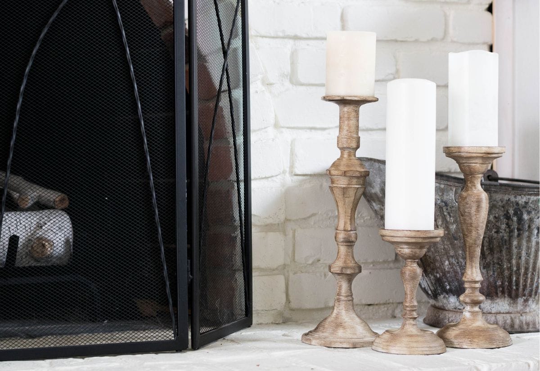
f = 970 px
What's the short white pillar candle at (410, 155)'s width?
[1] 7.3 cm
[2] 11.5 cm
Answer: 1
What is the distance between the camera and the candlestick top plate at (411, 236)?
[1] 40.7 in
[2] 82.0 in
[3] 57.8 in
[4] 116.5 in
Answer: 3
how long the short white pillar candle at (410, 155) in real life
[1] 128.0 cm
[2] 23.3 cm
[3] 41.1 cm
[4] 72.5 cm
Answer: 2
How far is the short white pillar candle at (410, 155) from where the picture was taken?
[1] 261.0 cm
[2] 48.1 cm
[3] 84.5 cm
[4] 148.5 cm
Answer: 4
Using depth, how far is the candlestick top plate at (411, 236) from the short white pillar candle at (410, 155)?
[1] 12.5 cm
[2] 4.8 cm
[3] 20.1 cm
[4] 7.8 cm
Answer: 1
